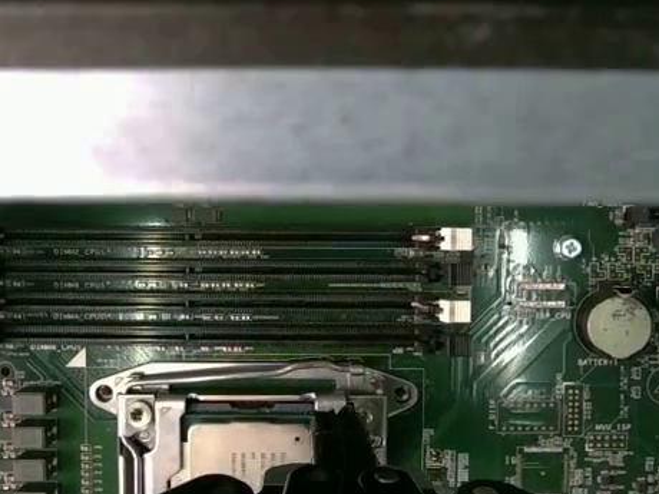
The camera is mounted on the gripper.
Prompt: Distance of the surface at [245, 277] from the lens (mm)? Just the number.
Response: 176

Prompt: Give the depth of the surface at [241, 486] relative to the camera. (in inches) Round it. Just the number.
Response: 4

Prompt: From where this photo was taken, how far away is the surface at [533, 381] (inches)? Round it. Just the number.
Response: 7

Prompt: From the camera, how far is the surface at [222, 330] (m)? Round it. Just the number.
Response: 0.18

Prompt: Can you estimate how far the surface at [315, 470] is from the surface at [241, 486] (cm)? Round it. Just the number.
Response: 2

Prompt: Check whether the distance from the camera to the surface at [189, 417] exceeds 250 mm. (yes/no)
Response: No

